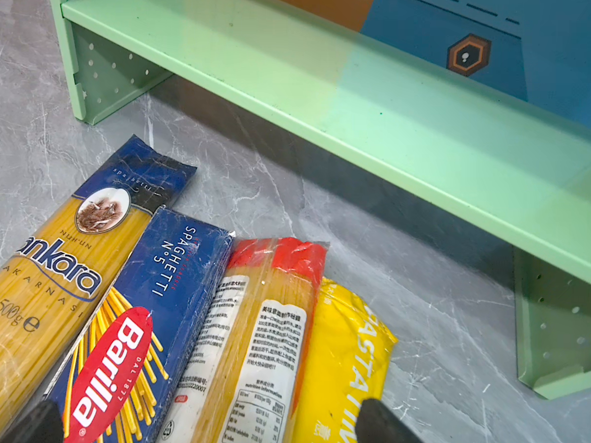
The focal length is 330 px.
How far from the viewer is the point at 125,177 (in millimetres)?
283

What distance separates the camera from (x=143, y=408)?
0.177m

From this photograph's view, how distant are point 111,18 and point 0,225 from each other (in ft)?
0.648

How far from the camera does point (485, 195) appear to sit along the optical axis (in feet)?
0.839

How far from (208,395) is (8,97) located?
0.400m

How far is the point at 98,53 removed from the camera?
31.8 cm

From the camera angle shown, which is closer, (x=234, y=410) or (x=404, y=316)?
(x=234, y=410)

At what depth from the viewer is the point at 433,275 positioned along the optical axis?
383 millimetres

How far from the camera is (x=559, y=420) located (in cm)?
32.6

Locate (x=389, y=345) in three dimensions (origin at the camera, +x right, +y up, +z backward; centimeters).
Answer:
(7.1, -9.3, -29.0)

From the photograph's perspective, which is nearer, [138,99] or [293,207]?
[293,207]

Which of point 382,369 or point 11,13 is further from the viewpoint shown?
point 11,13

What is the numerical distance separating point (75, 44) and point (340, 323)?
13.35 inches

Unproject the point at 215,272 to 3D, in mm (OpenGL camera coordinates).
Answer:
(-64, -38, -257)

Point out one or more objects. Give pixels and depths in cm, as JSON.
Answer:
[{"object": "red-ended bag", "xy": [259, 349], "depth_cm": 21.5}, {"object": "shelf", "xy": [366, 110], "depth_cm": 28.3}, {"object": "yellow-ended bag", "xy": [346, 375], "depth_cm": 24.3}, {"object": "navy Barilla box", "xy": [142, 340], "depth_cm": 19.6}]

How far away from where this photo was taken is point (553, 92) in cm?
48.2

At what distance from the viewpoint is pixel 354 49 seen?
0.352 metres

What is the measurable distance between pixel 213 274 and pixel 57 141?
0.241 metres
